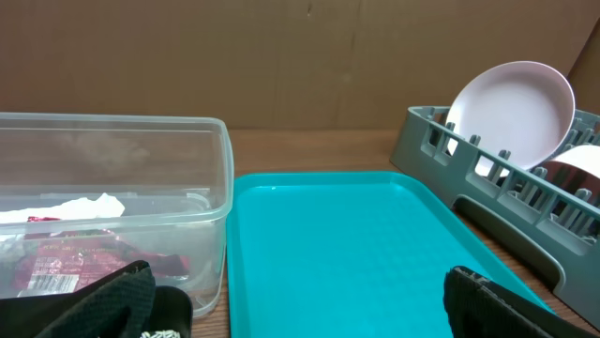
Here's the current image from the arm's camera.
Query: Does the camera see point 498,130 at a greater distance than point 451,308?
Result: yes
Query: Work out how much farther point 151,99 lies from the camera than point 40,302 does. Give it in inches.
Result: Estimated 13.3 inches.
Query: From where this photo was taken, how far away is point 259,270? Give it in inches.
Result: About 12.1 inches.
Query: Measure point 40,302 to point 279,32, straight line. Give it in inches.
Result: They're about 19.4 inches apart.
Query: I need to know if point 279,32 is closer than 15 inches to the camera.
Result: no
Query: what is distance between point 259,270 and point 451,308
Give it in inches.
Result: About 9.4 inches, straight-line.
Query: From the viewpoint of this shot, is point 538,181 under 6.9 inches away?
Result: no
